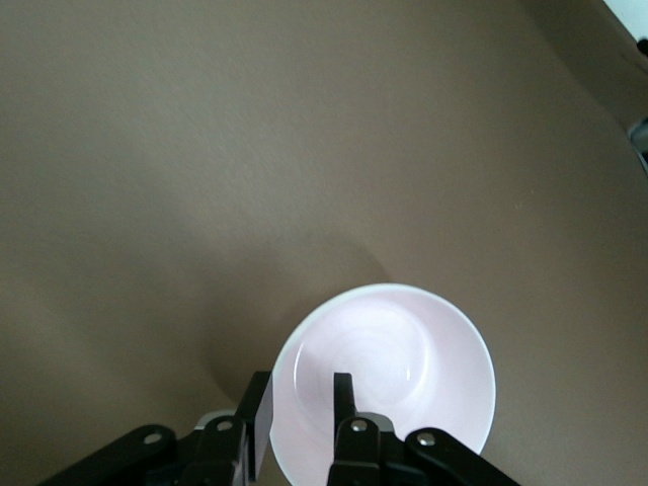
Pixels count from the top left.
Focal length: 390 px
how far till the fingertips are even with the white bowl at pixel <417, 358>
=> 0.06 m
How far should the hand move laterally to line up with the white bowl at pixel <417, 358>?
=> 0.06 m to the right
